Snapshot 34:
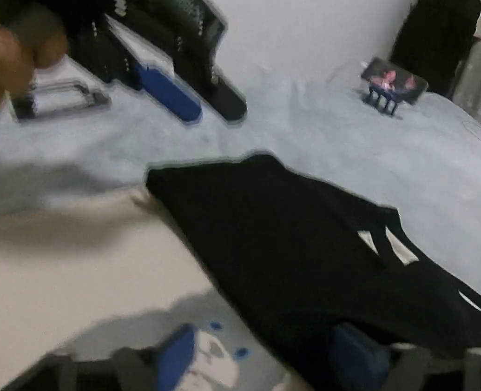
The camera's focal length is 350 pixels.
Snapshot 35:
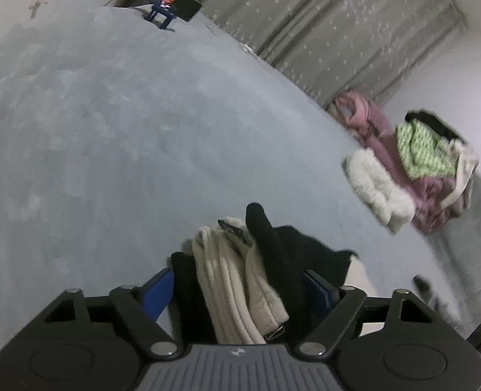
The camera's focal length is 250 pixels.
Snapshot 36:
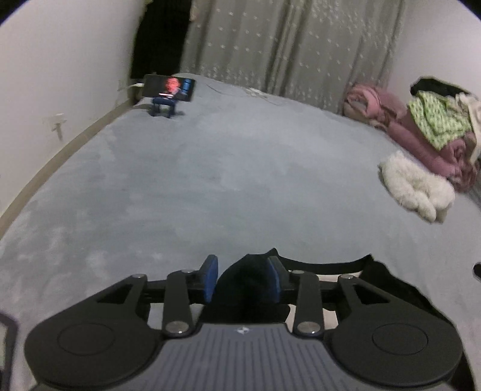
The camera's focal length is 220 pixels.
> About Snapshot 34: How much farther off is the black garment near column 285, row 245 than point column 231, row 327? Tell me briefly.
Close to 2.0 inches.
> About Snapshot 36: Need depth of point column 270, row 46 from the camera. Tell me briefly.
Approximately 67.8 inches.
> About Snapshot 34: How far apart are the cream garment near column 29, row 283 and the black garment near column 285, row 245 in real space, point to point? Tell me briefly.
They're about 6.4 inches apart.
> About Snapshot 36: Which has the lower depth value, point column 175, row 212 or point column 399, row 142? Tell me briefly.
Point column 175, row 212 is nearer.
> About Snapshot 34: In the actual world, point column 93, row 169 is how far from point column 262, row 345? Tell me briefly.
roughly 7.9 inches
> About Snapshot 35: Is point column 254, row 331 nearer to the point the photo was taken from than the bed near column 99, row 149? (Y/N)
Y
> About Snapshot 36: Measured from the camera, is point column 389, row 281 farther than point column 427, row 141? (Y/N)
N
